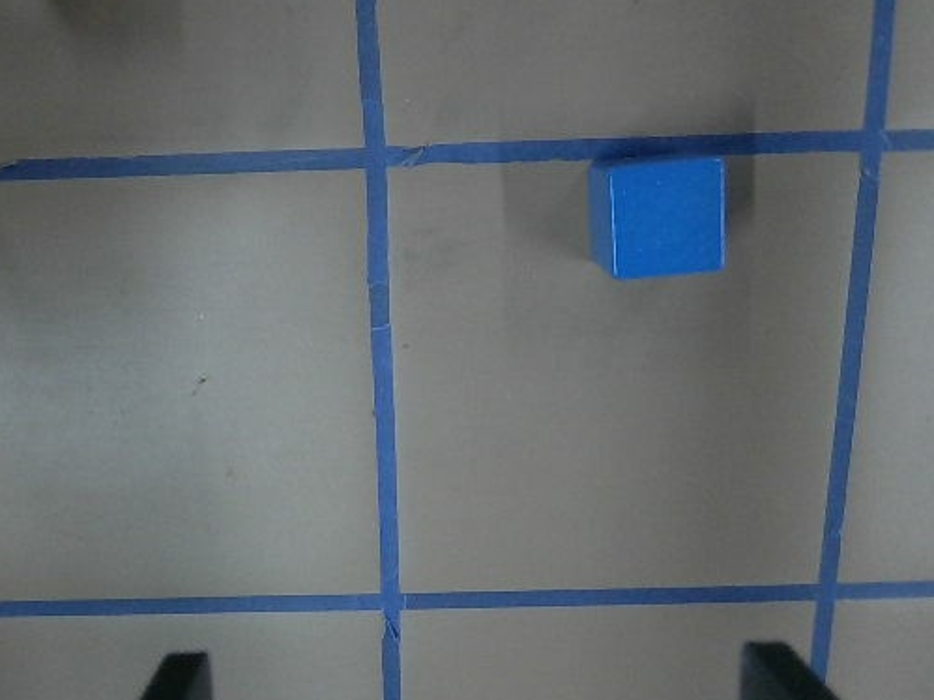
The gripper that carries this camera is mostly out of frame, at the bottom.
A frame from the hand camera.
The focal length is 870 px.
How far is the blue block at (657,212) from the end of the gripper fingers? about 26.4 centimeters
